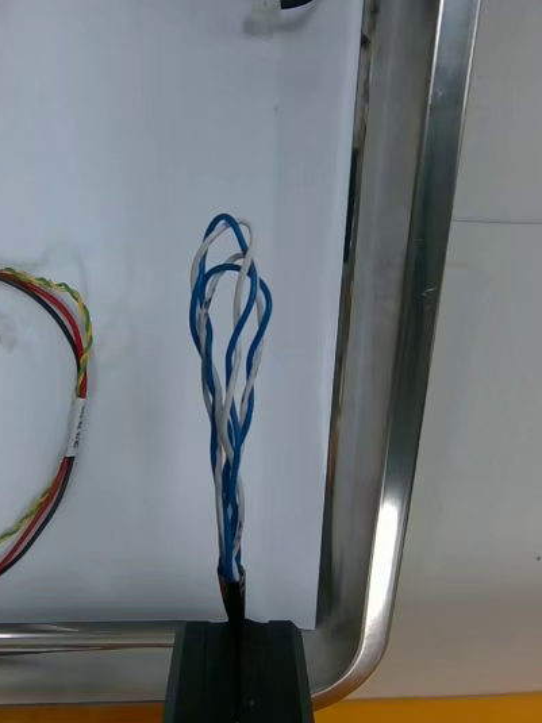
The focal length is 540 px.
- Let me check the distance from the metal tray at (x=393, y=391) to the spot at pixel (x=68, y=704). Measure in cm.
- 17.0 cm
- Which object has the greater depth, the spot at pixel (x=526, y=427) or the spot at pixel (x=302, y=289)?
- The spot at pixel (x=526, y=427)
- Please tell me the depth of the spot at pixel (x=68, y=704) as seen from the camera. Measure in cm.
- 19.4 cm
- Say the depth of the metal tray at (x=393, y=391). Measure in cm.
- 17.1 cm
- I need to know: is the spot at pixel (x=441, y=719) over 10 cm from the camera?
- Yes
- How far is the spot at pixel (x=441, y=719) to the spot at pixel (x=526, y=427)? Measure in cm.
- 14.3 cm
